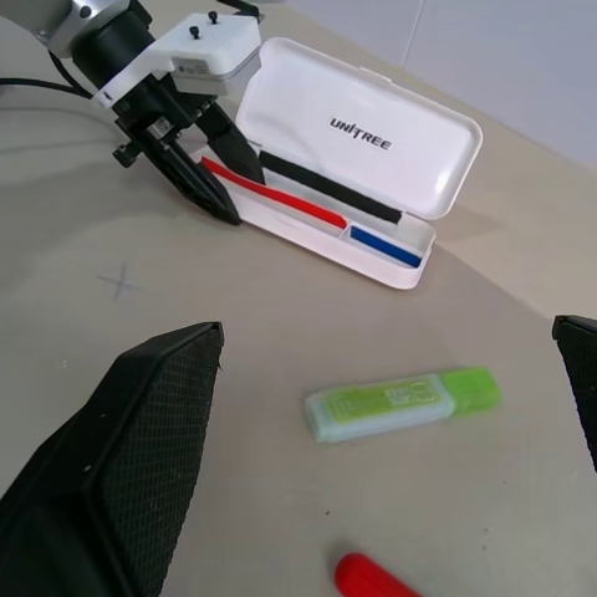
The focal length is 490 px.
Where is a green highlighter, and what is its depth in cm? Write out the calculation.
Pixel: (356, 411)
Opposite edges: (399, 379), (406, 426)
Size in the image = √((406 - 399)² + (426 - 379)²) = 48 px
Real size ≈ 2.6 cm
Distance from the camera = focal length × real size / size in the image = 490 × 2.6 / 48 = 26.5 cm
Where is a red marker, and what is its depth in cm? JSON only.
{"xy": [360, 577], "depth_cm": 19.6}
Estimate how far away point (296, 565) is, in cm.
20.0
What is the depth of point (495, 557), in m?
0.224
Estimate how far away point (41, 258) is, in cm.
28.0
